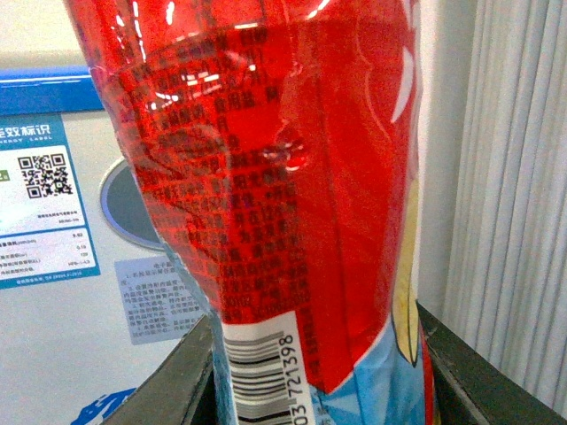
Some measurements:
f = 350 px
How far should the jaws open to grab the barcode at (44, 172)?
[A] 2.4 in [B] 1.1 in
[B] 1.1 in

